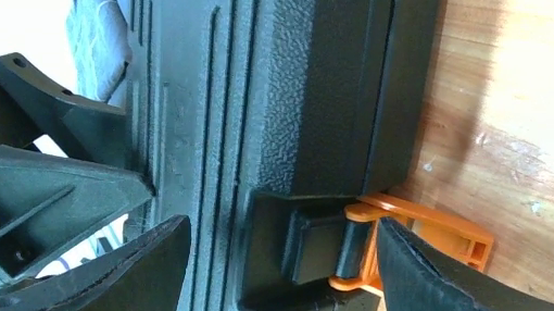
The lateral shift required before the jaws line up with the orange latch is 58 mm to the right.
